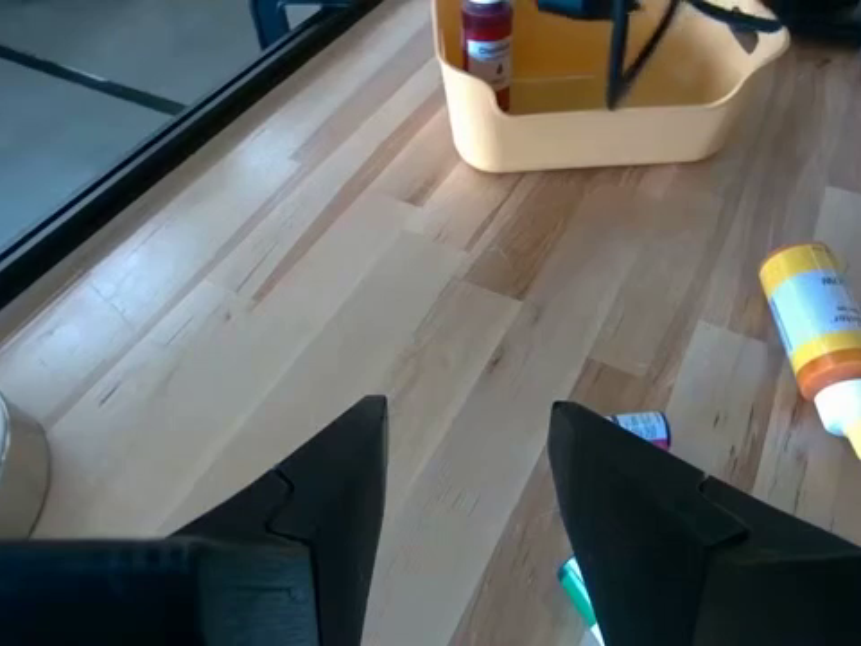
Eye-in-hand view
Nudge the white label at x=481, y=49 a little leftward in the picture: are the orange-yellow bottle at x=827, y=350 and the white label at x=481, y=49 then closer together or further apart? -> further apart
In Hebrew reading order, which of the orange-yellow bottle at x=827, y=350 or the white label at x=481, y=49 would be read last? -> the white label
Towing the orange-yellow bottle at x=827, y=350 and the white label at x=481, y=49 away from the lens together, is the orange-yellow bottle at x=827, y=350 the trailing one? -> yes
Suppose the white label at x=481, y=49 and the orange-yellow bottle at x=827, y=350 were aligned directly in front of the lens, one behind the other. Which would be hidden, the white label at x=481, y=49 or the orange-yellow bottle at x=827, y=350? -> the white label
